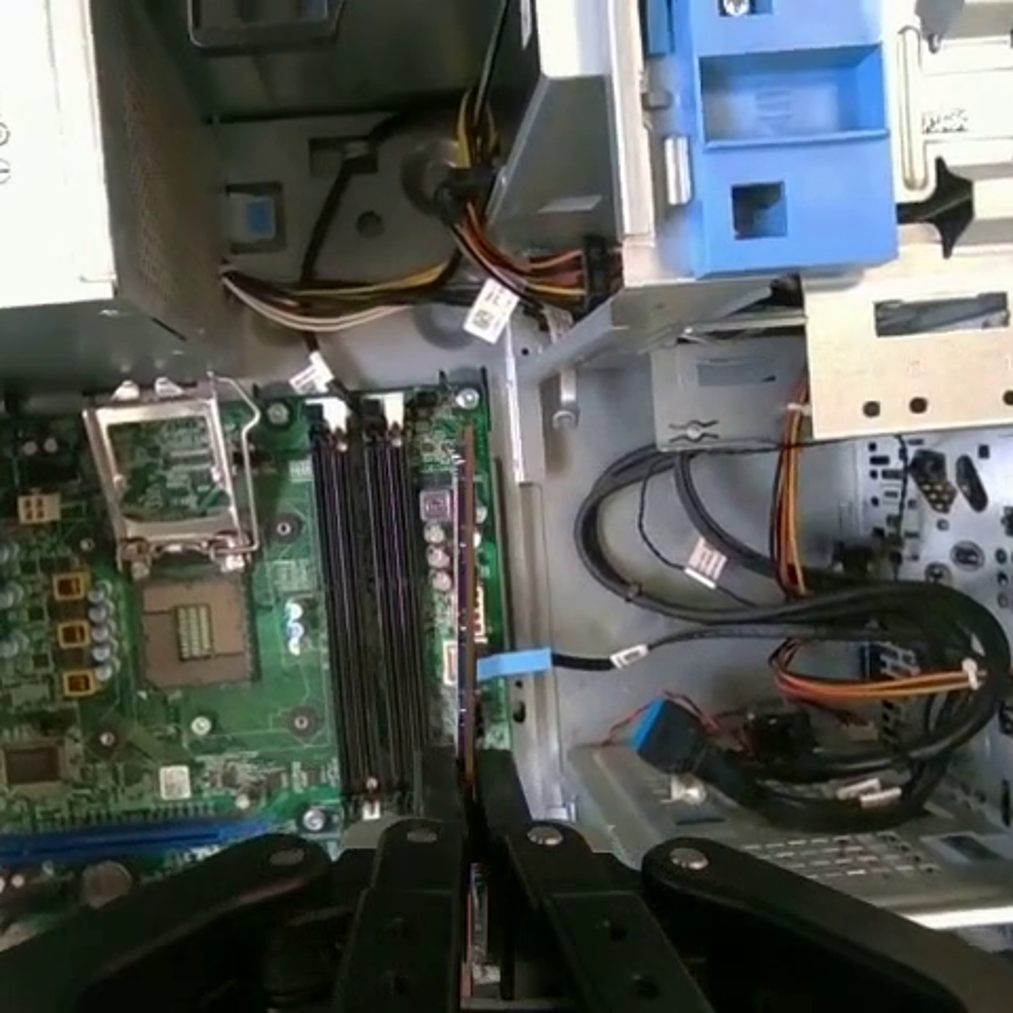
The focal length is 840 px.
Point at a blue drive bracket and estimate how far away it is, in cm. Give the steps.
Pixel: (775, 117)
Endpoints: (663, 141), (886, 125)
Size in pixels = sqrt((886 - 663)**2 + (141 - 125)**2) = 224 px
Physical size ~ 4.4 cm
Depth = focal length * physical size / size in pixels = 840 * 4.4 / 224 = 16.5 cm
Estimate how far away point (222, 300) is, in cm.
29.3
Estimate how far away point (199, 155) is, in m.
0.28
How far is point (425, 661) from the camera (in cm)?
31.5
